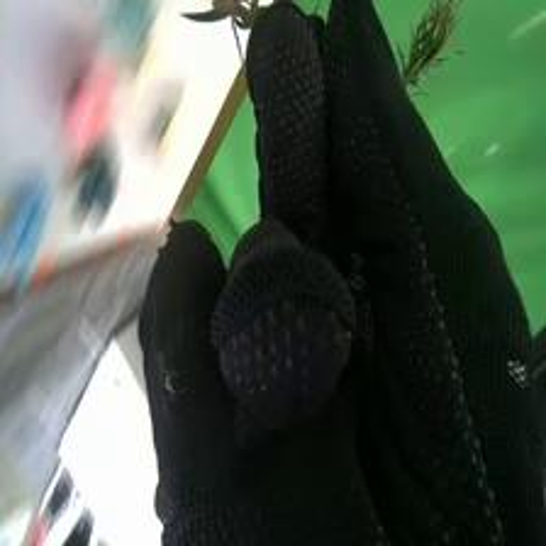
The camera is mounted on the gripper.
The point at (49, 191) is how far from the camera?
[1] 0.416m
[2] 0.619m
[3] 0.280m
3

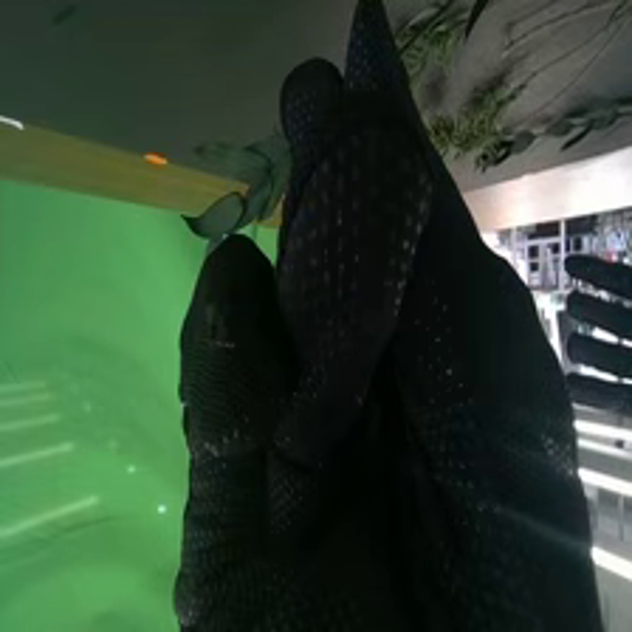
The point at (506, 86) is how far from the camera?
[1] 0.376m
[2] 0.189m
2

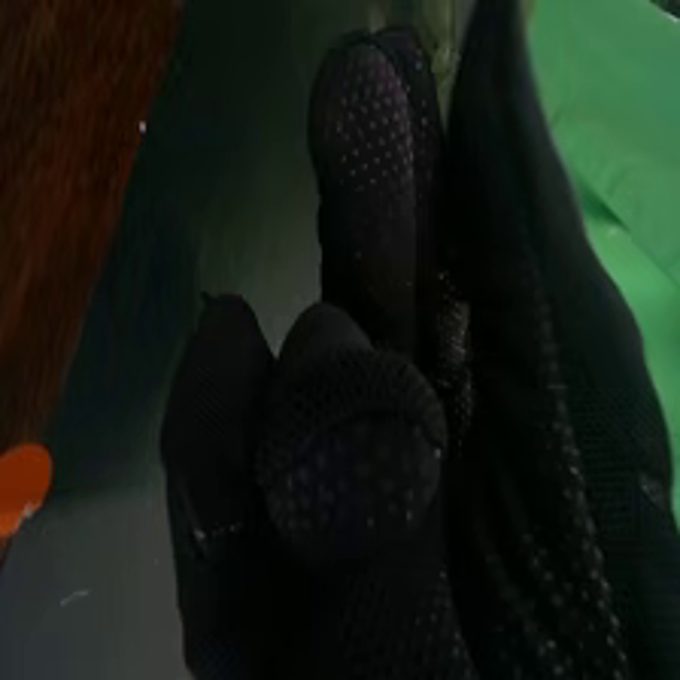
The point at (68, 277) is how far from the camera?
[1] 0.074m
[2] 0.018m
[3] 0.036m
1

